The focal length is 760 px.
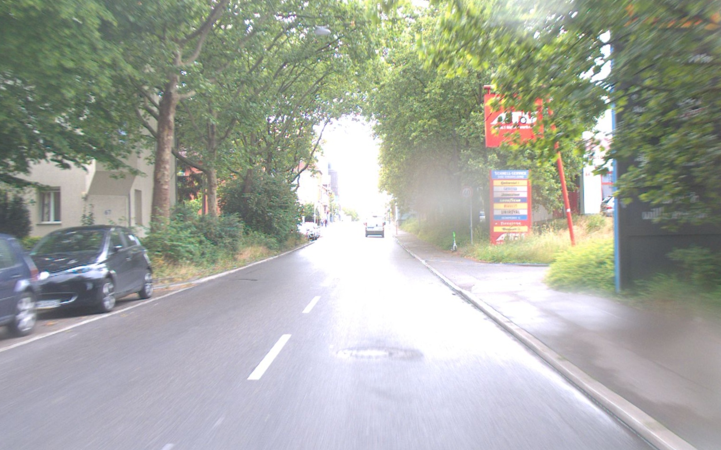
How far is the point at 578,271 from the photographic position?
16405mm

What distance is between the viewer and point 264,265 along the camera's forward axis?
2928cm

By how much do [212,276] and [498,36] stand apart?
493 inches

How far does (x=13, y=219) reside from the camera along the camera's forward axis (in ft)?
81.6

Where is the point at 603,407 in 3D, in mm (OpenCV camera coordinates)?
(2121, 1519, 6551)

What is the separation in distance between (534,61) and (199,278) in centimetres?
1222

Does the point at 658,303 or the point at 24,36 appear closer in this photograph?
the point at 658,303

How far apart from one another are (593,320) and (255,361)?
17.4 ft

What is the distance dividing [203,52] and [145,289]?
1325cm

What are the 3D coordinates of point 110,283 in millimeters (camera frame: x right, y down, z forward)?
(-4490, 1001, 13899)

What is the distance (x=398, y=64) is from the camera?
44.8 metres

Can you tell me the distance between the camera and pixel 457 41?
11343 mm

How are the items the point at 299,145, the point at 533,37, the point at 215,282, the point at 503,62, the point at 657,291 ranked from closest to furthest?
the point at 533,37 → the point at 503,62 → the point at 657,291 → the point at 215,282 → the point at 299,145

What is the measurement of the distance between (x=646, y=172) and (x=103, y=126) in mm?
17282

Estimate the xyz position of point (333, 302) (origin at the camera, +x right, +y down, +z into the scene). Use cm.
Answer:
(-55, 150, 1545)

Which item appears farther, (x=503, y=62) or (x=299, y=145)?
(x=299, y=145)

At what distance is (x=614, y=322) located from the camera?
11.0 m

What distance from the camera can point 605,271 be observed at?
51.9 feet

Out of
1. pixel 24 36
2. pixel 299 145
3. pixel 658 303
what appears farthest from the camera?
pixel 299 145

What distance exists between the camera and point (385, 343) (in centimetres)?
1018

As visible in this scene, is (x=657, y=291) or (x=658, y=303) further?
(x=657, y=291)

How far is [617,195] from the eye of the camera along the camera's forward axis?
13554mm

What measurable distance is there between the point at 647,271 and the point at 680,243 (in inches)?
32.9
